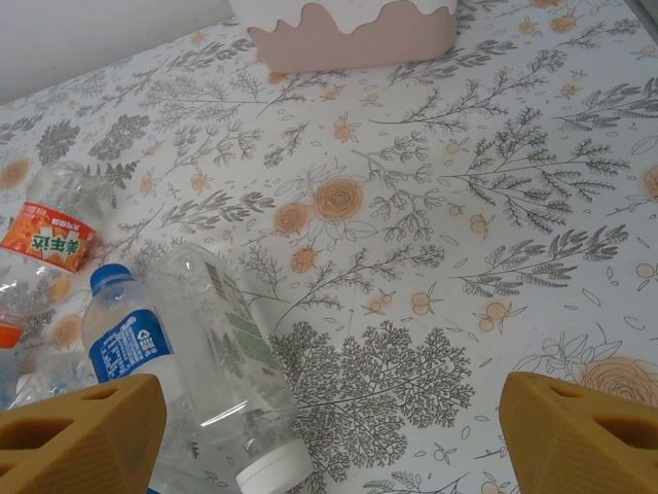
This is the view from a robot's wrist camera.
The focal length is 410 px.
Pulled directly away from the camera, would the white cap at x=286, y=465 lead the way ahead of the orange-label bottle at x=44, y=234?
no

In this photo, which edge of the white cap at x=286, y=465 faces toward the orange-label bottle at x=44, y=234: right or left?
left

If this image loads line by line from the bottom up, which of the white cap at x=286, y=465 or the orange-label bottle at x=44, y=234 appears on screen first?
the white cap

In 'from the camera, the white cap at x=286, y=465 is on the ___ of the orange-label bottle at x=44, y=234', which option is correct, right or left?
right

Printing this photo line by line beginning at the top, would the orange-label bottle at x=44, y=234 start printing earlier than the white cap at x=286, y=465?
yes

